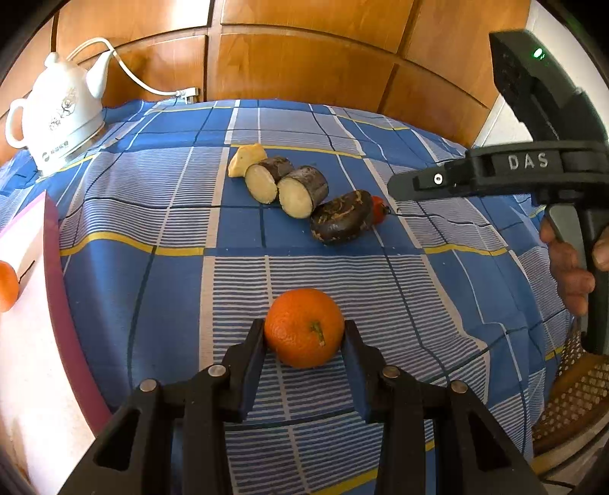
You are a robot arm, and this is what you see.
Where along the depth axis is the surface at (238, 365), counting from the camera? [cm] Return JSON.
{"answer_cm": 8}

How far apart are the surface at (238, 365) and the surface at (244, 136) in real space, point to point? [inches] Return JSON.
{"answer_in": 11}

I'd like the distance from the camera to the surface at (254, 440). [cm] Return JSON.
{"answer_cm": 9}

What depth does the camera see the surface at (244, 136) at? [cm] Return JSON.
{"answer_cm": 25}

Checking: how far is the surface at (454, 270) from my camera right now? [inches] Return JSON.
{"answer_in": 7}

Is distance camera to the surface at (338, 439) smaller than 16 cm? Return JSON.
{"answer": true}

